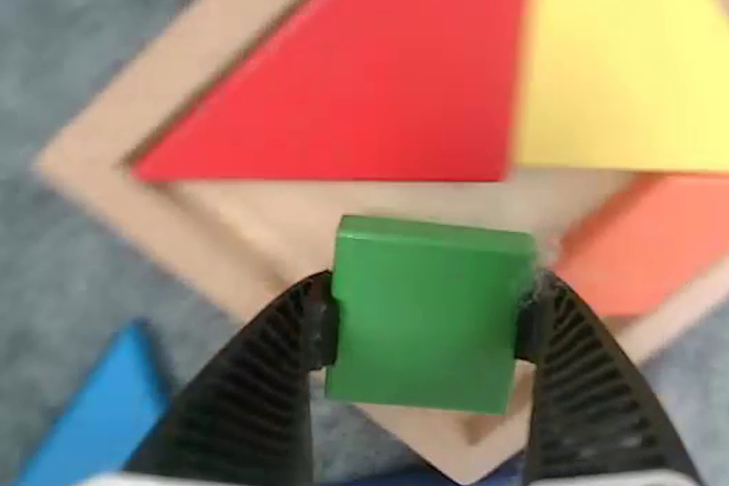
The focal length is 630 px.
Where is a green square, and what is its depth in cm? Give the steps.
Position in the image: (428, 278)
Edges: (337, 307), (517, 324)
Apparent size = sqrt((517 - 337)^2 + (324 - 307)^2) = 181 px
Real size ≈ 3.5 cm
Depth = focal length * real size / apparent size = 630 * 3.5 / 181 = 12.2 cm
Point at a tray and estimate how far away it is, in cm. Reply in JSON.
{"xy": [102, 157], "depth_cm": 11.3}
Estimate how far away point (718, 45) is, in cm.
13.1
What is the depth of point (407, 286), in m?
0.12
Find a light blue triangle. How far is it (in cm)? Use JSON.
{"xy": [96, 415], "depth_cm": 13.5}
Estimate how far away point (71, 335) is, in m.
0.14
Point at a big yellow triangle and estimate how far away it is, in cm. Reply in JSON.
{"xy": [636, 40], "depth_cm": 12.8}
